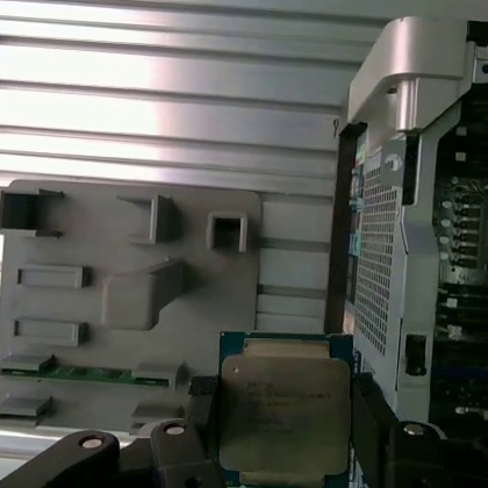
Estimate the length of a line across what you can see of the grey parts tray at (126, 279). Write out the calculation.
Real size ≈ 21.8 cm
Edges: (0, 301), (255, 313)
Size in the image = √((255 − 0)² + (313 − 301)²) = 255 px
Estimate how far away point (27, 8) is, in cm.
40.7
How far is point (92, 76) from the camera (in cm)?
40.4
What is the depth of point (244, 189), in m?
0.399
